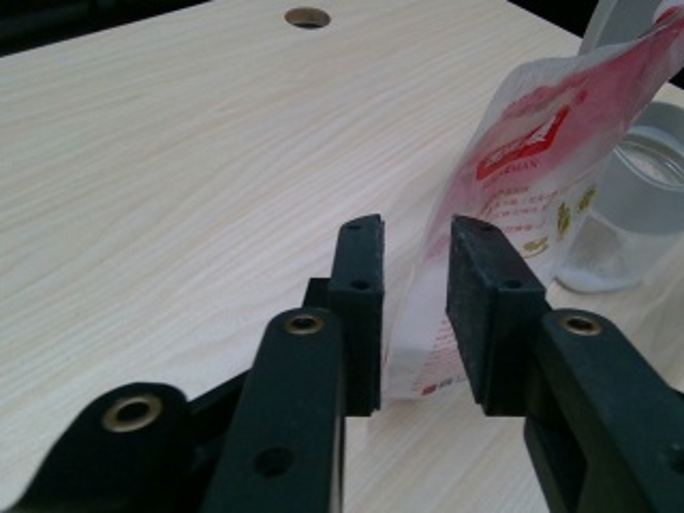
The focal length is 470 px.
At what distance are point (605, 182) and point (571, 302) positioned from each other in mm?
90

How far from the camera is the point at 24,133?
1.197 feet

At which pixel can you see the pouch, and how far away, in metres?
[529,169], 0.136 metres

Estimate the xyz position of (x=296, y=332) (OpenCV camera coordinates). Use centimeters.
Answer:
(-0.7, 1.2, 7.5)

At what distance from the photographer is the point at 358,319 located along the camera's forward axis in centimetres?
8.2

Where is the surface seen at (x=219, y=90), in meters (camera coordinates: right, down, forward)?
(-0.106, -0.144, 0.414)

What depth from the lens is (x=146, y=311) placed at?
11.03 inches

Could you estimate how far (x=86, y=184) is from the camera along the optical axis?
1.107 ft

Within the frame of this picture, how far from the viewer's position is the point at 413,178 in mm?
363

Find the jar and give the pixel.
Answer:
(670, 161)

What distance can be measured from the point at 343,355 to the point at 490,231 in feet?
0.169

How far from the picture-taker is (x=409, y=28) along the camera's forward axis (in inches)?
20.02

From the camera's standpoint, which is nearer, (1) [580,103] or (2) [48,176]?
(1) [580,103]

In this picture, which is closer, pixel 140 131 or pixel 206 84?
pixel 140 131

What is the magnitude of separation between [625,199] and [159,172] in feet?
1.010

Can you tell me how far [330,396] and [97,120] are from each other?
391 millimetres

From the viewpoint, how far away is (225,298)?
28.8cm

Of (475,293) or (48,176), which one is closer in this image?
(475,293)

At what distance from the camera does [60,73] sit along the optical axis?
413 mm
